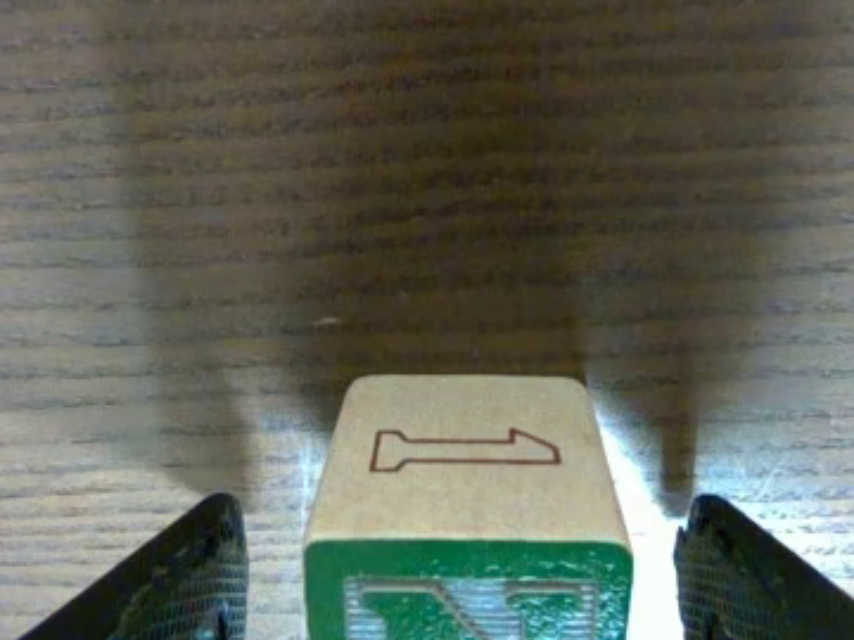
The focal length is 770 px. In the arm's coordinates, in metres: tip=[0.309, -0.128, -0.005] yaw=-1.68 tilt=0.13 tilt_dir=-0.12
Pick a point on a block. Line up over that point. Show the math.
Block: pixel (468, 565)
Spot straight below the gripper: (449, 506)
Gap right in the image ≈ 0.002 m
Gap up in the image ≈ 0.016 m (measured parallel to the ground, though from here the point appears below the landing spot)
Image right, in the arm's axes = (cos(yaw), sin(yaw)) = (cos(-1.68), sin(-1.68)) = (-0.109, -0.994)
Image up, in the arm's axes = (-sin(yaw), cos(yaw)) = (0.994, -0.109)
Move = gap right · image right + gap up · image up = 0.002 · (-0.109, -0.994) + 0.016 · (0.994, -0.109) = (0.016, -0.004) m
Target = tip + move = (0.309, -0.128) + (0.016, -0.004) = (0.325, -0.132) m
Length of the move = √(0.016² + (-0.004)²) = 0.016 m
Already lined up (within 0.02 m)? 0.016 < 0.02, so yes
